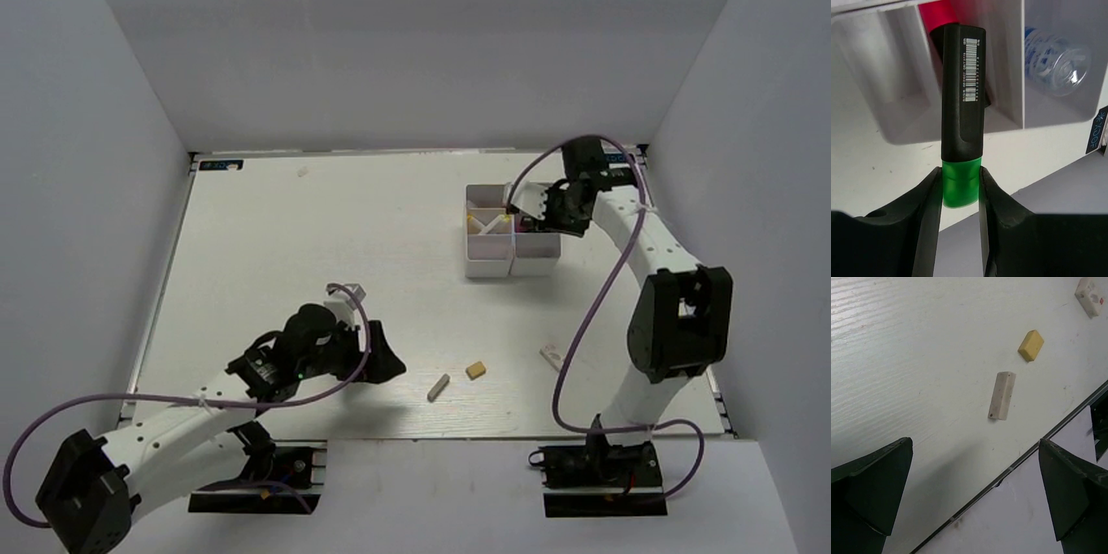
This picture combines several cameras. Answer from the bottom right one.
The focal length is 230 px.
tool tip to the grey eraser at column 1002, row 395 along axis	10 cm.
the tan eraser at column 1031, row 345 sideways correction	Right 6 cm.
end effector to the tan eraser at column 1031, row 345 axial	16 cm.
the white eraser at column 1089, row 295 distance from fingertips	32 cm.
side offset the grey eraser at column 1002, row 395	Right 3 cm.
